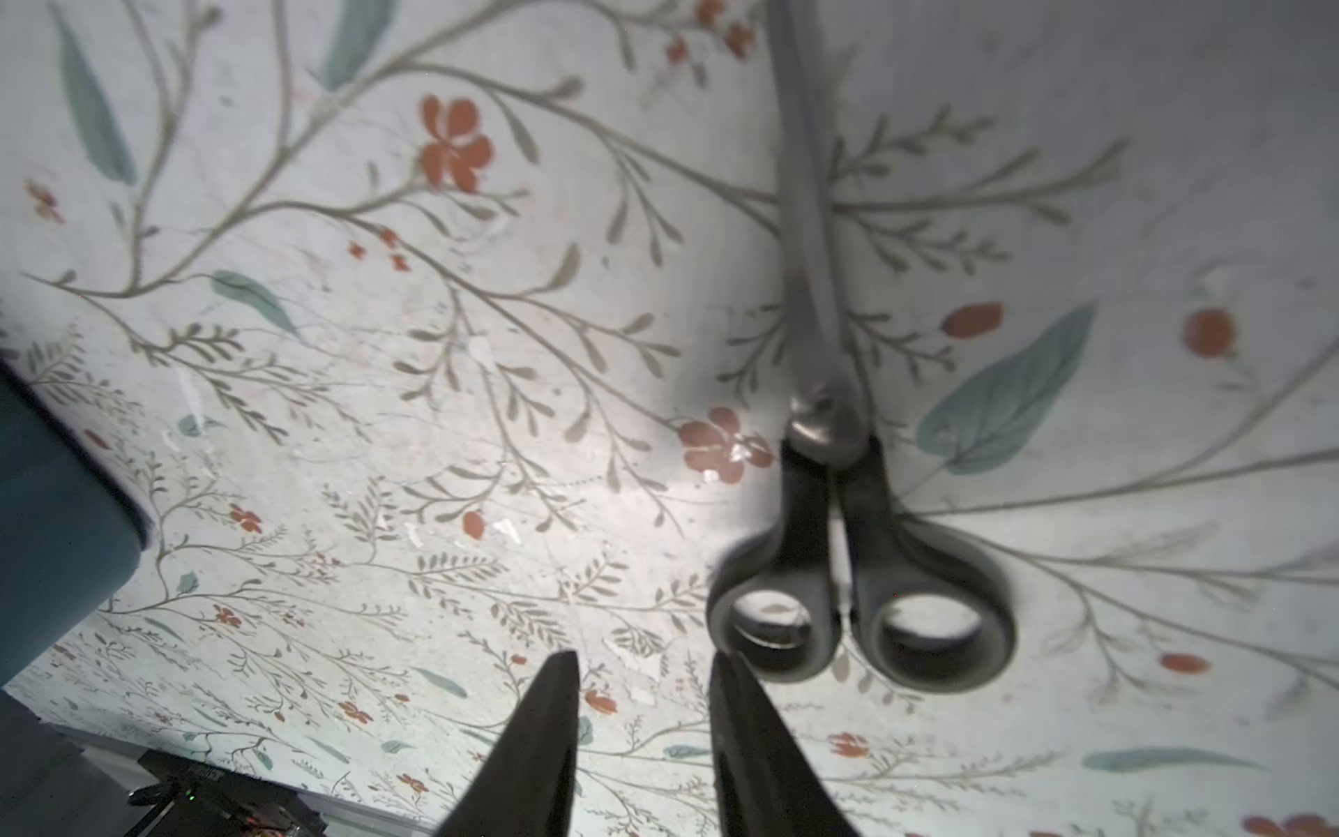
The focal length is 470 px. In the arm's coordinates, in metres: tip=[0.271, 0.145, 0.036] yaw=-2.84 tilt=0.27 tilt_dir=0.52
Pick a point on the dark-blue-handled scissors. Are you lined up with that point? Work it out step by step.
Dark-blue-handled scissors: pixel (778, 565)
Going straight down, the gripper lands at: (685, 556)
Error right in the picture ≈ 0.023 m
Error up in the picture ≈ 0.011 m
Picture right, in the arm's axes = (cos(yaw), sin(yaw)) = (cos(-2.84), sin(-2.84)) = (-0.955, -0.297)
Picture up, in the arm's axes = (-sin(yaw), cos(yaw)) = (0.297, -0.955)
Move = error right · picture right + error up · picture up = 0.023 · (-0.955, -0.297) + 0.011 · (0.297, -0.955) = (-0.019, -0.017) m
Target = tip + move = (0.271, 0.145) + (-0.019, -0.017) = (0.252, 0.128) m
Length of the move = √((-0.019)² + (-0.017)²) = 0.025 m
Lined up (within 0.02 m)? 0.025 ≥ 0.02, so no
